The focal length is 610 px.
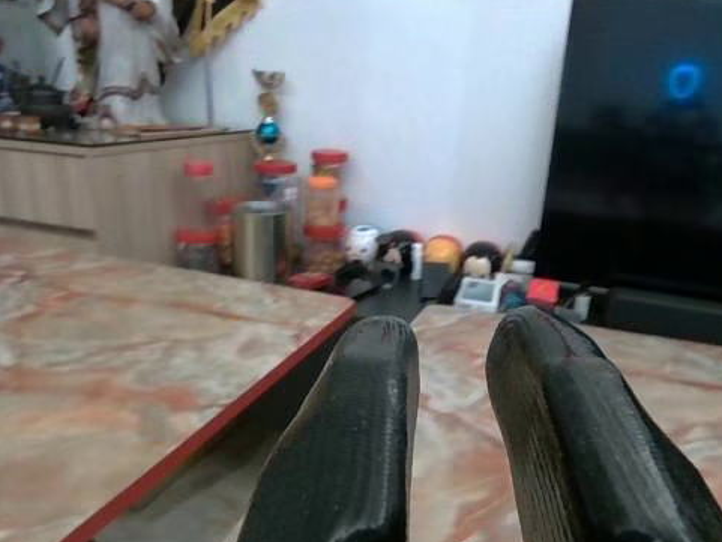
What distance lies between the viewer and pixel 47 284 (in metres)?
0.91

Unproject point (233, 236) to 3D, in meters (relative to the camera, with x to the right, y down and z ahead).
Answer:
(-0.280, -0.074, 1.376)

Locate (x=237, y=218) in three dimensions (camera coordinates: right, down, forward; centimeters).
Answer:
(-26.4, -11.2, 134.9)

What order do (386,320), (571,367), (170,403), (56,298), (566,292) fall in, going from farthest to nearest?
(566,292), (56,298), (170,403), (386,320), (571,367)

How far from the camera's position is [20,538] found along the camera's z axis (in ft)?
1.35

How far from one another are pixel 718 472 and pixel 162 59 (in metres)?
1.47

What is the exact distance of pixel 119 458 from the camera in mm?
500

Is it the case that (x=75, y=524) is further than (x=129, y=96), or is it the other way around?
(x=129, y=96)

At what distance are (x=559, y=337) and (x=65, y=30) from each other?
1.64 metres

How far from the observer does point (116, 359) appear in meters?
0.67

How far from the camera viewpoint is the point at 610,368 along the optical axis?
72 mm

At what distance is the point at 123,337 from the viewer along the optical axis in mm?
734

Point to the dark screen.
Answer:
(721, 131)

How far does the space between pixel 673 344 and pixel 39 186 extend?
1.16m

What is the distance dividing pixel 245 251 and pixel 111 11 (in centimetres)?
61.2

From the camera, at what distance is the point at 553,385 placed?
7.1 centimetres

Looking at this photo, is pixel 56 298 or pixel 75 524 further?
pixel 56 298

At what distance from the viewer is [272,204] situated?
1.38m
